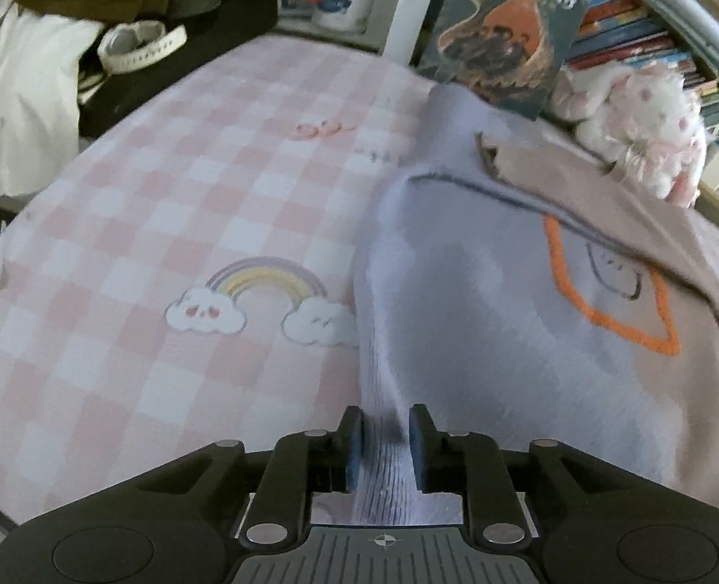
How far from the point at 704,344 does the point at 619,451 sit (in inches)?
7.67

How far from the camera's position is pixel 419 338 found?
0.191 metres

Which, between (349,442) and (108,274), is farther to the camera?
(108,274)

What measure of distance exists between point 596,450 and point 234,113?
0.358 metres

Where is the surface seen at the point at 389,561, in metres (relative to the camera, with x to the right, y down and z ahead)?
(0.004, 0.040, 0.051)

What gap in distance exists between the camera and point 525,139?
37.9cm

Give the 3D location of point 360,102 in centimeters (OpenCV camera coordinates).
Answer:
(-0.1, -18.9, 37.1)

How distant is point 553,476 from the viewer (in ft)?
0.234

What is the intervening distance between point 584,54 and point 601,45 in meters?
0.033

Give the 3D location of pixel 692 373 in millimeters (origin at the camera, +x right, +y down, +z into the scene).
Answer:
(260, 60, 231)

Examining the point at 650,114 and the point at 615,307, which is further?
the point at 650,114

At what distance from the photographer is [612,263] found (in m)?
0.288

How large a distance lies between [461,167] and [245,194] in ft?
0.544

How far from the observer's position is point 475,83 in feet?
1.451

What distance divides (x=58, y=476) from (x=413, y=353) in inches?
6.89

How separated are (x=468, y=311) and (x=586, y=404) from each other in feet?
0.267

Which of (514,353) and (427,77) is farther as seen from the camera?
(427,77)

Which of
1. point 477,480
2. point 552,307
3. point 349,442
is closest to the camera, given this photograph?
point 477,480

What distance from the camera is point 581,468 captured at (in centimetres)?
7.4

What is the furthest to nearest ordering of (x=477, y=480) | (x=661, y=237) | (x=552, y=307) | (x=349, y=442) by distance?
(x=661, y=237)
(x=552, y=307)
(x=349, y=442)
(x=477, y=480)

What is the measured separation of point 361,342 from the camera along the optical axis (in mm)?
183

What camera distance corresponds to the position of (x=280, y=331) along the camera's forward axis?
0.195 metres

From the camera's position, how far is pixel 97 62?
30.4cm
